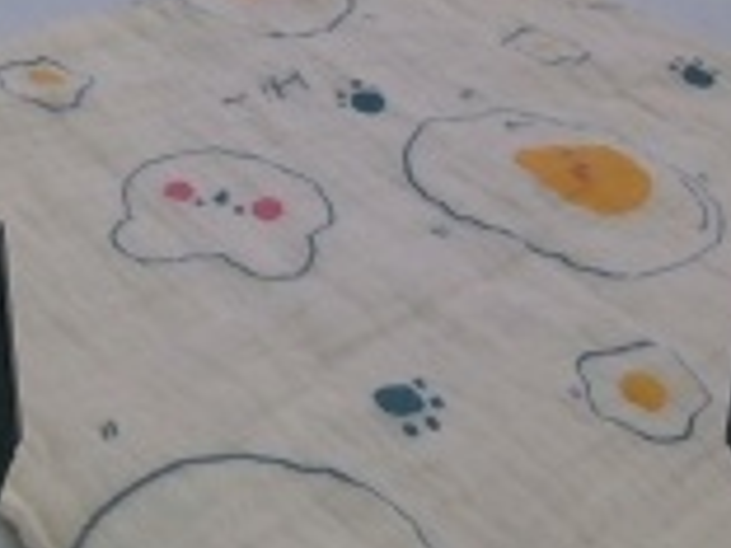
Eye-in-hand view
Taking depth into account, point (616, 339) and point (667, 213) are 6.2 cm apart.
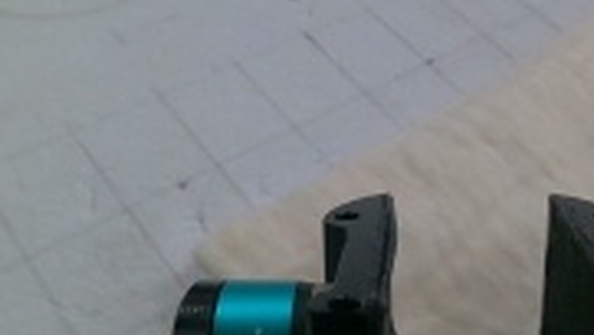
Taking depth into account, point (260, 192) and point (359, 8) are 6.6 cm apart.
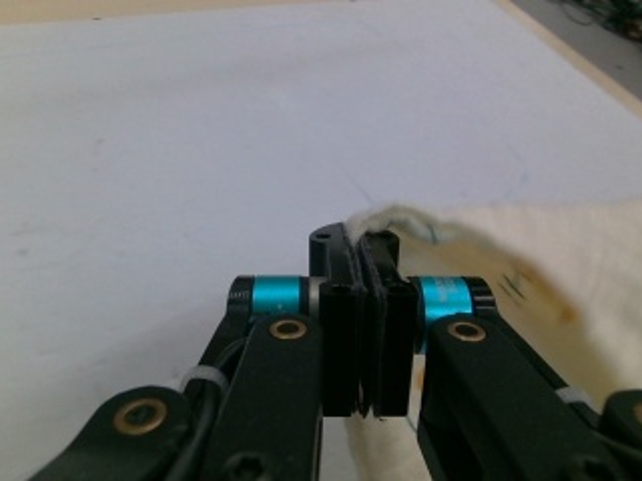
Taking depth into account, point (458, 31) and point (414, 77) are 11.4 cm apart.
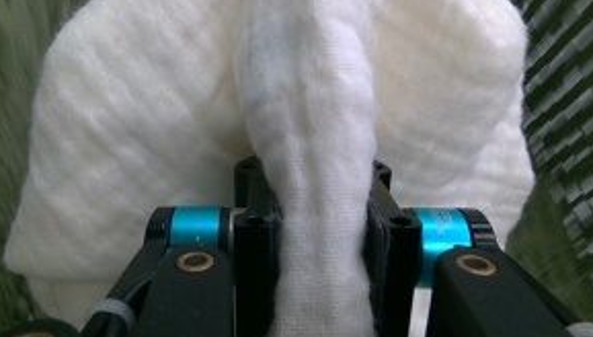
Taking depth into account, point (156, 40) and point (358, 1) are 4.6 cm apart.
